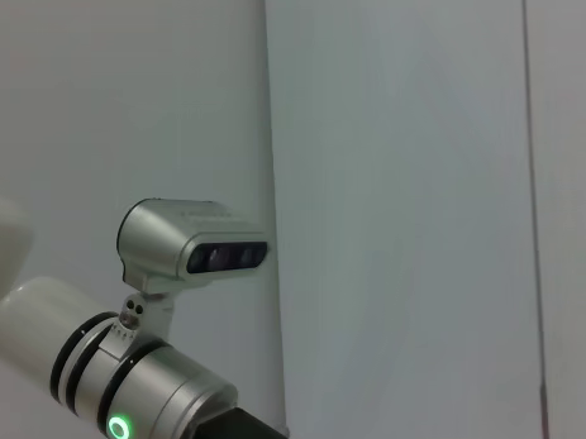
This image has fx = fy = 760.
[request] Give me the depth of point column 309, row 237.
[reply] around 86.7 cm
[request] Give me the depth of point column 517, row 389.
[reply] around 62.0 cm
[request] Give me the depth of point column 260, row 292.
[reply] around 91.0 cm
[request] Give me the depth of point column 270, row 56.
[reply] around 92.3 cm
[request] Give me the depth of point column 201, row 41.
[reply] around 87.0 cm
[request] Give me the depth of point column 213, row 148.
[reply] around 87.8 cm
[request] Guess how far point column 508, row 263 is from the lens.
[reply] around 62.3 cm
